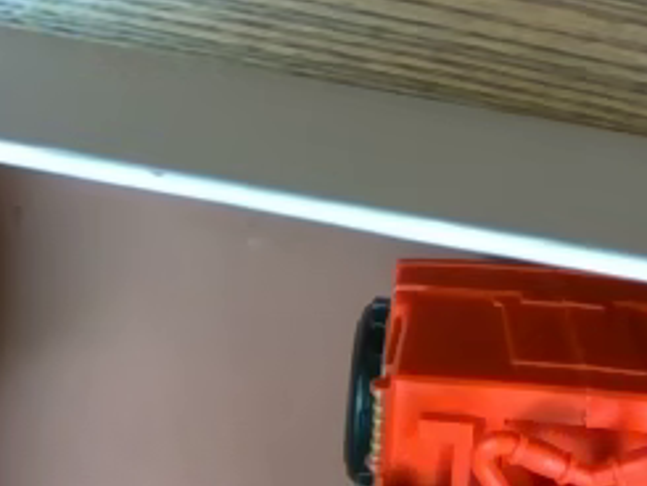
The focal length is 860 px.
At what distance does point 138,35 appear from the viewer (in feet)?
0.521

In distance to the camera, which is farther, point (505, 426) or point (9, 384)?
point (9, 384)

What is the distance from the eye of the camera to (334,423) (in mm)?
172

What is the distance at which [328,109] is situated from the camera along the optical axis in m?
0.116

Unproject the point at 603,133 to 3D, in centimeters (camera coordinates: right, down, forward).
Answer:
(5.0, -1.9, 14.7)

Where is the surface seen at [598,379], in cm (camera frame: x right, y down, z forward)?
(3.3, 1.6, 10.1)

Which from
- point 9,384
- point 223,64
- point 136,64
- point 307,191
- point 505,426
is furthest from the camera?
point 9,384

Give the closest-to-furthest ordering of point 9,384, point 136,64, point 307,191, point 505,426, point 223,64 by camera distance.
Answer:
point 307,191, point 505,426, point 136,64, point 223,64, point 9,384

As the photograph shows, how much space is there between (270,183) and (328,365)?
105 mm

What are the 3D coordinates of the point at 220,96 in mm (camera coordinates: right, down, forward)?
(-13, -19, 114)

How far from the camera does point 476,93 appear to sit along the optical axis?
15.2 centimetres

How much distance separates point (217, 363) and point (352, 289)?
31mm

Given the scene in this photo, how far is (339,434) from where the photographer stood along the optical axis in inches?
6.77

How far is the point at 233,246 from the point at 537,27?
0.069m

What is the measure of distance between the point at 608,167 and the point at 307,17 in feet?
0.226

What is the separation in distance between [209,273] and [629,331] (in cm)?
8.4

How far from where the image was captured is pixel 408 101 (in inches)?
5.69

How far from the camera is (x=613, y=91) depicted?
0.484 feet

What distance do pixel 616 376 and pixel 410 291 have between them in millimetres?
32

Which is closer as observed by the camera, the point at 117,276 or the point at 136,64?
the point at 136,64

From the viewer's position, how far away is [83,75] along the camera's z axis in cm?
11.3

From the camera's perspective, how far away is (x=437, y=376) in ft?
0.327

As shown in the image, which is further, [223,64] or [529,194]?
[223,64]
